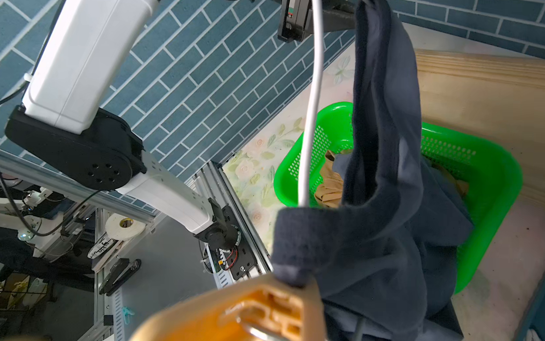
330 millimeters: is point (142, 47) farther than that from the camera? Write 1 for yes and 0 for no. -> 1
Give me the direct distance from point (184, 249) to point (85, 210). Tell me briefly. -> I get 654 millimeters.
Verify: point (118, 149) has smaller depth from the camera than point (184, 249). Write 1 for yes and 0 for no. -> 1
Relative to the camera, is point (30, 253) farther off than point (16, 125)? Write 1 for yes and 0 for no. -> 1
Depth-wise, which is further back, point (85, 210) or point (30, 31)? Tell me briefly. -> Point (85, 210) is farther.
